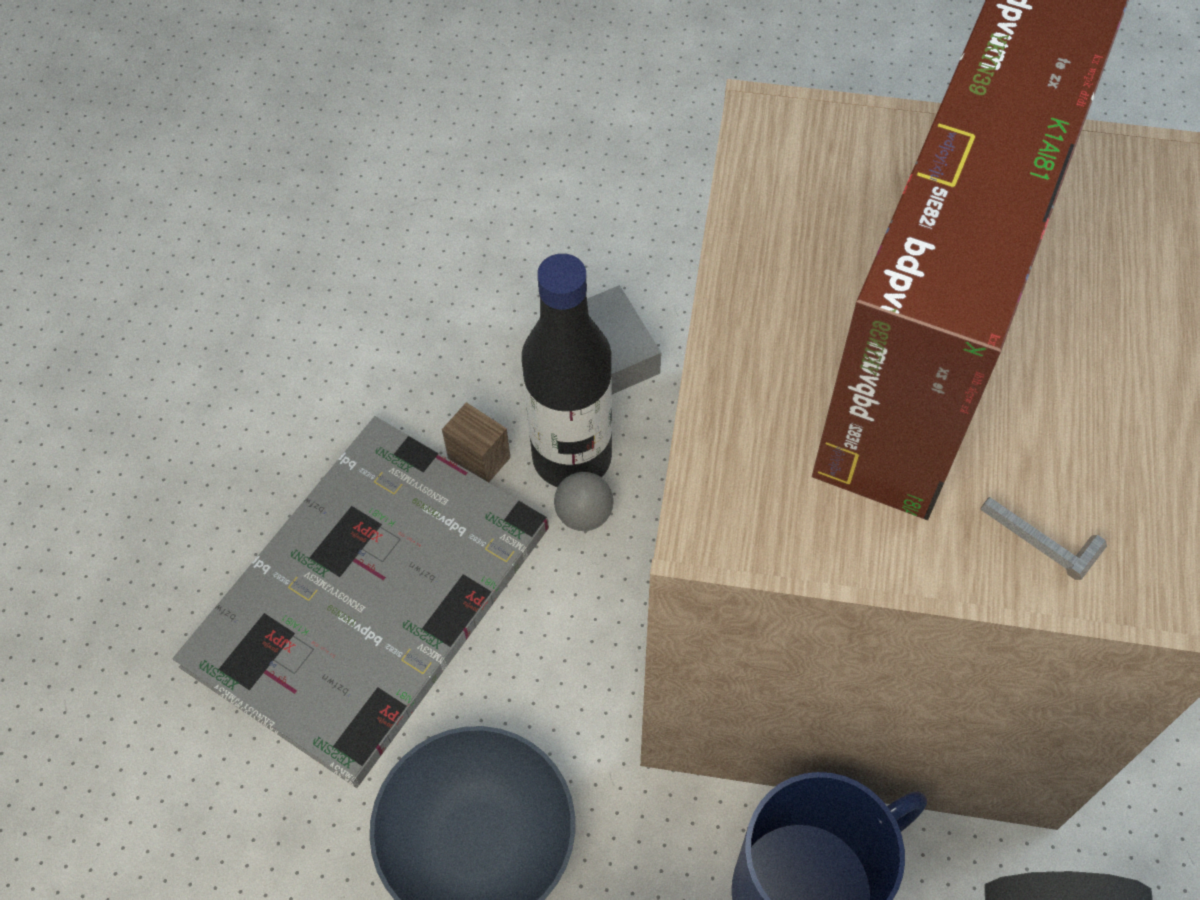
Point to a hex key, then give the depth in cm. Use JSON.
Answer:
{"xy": [1047, 544], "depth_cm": 69.1}

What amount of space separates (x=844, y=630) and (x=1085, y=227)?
0.870 feet

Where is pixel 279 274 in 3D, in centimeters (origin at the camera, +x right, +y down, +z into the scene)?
(-25.8, -14.1, 116.8)

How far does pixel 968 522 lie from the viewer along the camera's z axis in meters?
0.71

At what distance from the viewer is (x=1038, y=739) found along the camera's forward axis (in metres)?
0.81

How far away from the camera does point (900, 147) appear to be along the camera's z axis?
0.82 meters

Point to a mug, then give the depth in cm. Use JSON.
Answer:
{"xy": [824, 842], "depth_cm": 94.3}

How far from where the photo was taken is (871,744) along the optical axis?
85.9 centimetres

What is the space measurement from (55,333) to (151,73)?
0.898ft

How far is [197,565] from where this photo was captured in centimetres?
104.6

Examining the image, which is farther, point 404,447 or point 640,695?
point 404,447

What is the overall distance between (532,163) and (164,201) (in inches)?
12.09

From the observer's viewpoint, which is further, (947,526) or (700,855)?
(700,855)

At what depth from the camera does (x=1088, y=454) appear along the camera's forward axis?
2.372ft

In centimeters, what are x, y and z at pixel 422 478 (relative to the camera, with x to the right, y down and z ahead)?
(-12.9, 2.1, 105.8)

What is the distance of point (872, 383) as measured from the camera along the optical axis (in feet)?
2.06

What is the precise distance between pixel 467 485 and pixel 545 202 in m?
0.28

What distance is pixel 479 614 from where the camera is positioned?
39.89 inches
